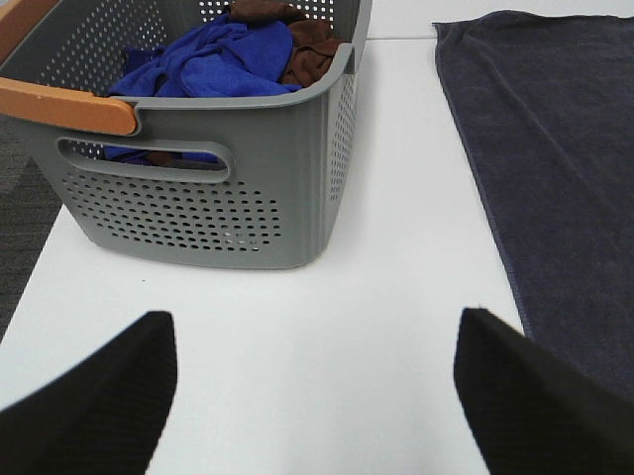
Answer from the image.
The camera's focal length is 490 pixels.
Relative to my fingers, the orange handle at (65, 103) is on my left.
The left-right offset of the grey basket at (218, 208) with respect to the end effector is 6.9 centimeters to the left.
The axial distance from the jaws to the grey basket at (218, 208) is 24.2 centimeters.
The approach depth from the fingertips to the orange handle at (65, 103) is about 19.6 centimeters.
